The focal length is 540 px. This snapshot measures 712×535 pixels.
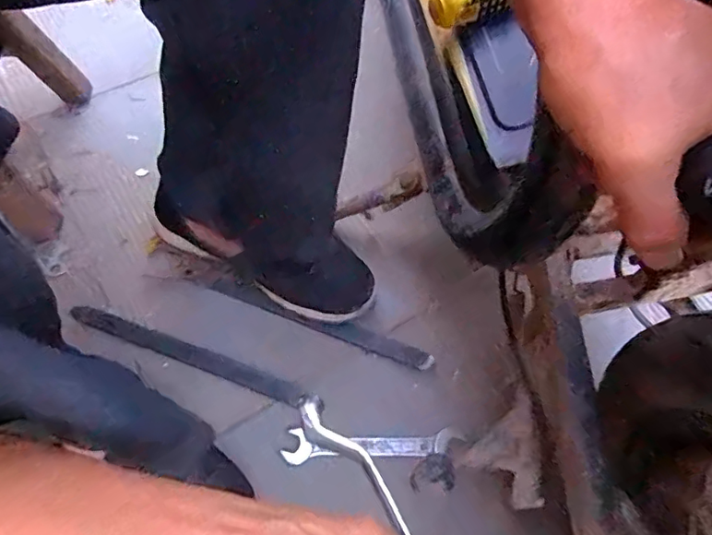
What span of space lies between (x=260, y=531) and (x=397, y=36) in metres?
0.425

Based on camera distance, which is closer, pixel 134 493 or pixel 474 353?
pixel 134 493

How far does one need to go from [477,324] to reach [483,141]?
0.904ft

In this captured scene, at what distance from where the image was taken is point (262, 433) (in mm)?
519

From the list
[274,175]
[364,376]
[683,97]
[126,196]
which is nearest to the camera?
[683,97]

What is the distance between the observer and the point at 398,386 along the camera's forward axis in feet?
1.803

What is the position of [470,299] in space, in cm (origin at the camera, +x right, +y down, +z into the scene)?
(12.7, 3.5, 59.3)

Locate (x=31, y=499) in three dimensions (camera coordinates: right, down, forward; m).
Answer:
(-0.128, 0.092, 0.212)

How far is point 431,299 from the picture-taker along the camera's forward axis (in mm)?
607

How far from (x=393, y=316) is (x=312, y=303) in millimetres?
103

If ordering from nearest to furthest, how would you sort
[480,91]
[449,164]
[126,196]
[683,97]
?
[683,97], [480,91], [449,164], [126,196]

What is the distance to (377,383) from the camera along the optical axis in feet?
1.799

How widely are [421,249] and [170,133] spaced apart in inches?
11.91

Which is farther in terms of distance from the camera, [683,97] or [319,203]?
[319,203]

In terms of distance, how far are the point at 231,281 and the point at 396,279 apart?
7.33 inches

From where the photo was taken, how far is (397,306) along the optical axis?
0.612 meters

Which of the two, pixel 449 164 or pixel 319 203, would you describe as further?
pixel 319 203

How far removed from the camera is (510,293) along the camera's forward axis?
48.7 cm

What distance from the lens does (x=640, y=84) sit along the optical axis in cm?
18.8

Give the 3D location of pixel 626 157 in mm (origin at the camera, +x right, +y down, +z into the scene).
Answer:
(97, -39, 191)

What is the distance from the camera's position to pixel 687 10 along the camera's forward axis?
190 millimetres

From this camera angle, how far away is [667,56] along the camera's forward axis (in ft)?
0.611

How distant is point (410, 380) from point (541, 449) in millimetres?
142
